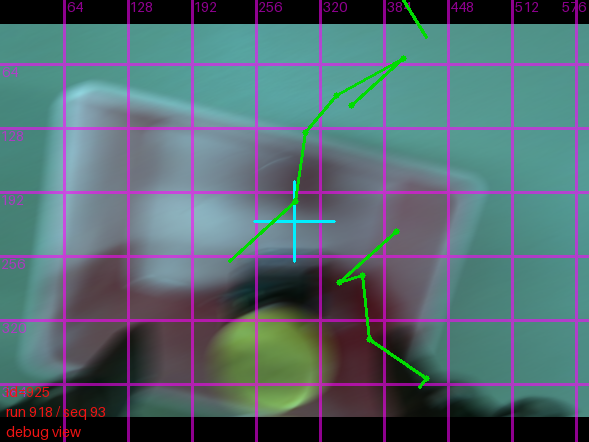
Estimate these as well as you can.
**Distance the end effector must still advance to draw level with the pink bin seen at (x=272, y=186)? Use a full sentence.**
The approach depth from the fingertips to the pink bin seen at (x=272, y=186) is about 5.0 cm.

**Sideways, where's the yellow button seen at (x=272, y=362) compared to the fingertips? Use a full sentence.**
For the fingers to line up with the yellow button seen at (x=272, y=362), the hand should shift 0.3 cm right.

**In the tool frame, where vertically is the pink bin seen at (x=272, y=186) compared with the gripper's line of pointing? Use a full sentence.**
In end-effector coordinates, the vertical delta from the gripper's pointing axis to the pink bin seen at (x=272, y=186) is 5.8 cm up.

